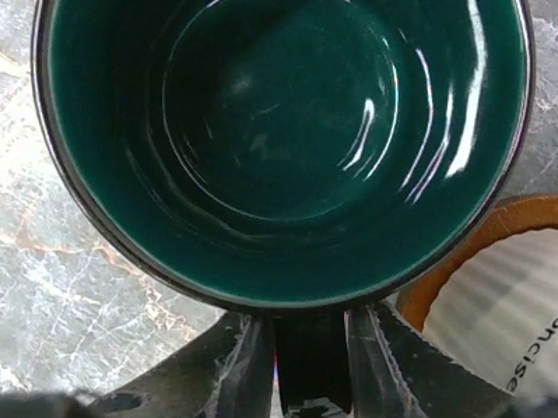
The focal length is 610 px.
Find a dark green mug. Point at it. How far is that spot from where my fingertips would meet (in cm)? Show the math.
Where the fingertips would meet: pixel (312, 288), depth ≈ 15.0 cm
Dark green mug: pixel (283, 28), depth ≈ 14.7 cm
Ahead = object depth - fingertip depth = 14.7 - 15.0 = -0.3 cm
Right of the fingertips ≈ -0.7 cm
Down from the fingertips ≈ -6.3 cm
Straight-line distance = sqrt(ahead^2 + right^2 + down^2) = sqrt((-0.3)^2 + (-0.7)^2 + (-6.3)^2) = 6.3 cm
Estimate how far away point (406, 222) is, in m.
0.13
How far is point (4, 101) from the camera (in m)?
0.19
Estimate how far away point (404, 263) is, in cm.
11.5
